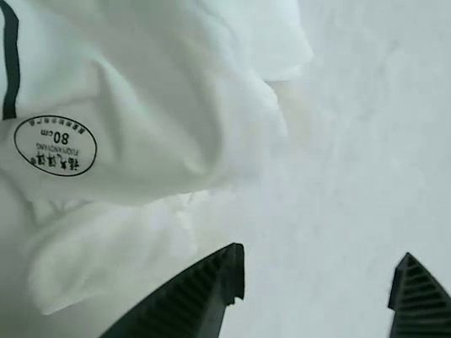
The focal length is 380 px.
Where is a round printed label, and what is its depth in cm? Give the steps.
Pixel: (56, 146)
Edges: (48, 173), (62, 116)
Apparent size = √((62 − 48)² + (173 − 116)²) = 59 px
Actual size ≈ 2.6 cm
Depth = focal length × actual size / apparent size = 380 × 2.6 / 59 = 16.7 cm
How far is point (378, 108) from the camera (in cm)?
18.3
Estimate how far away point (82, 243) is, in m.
0.181
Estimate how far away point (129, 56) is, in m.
0.168
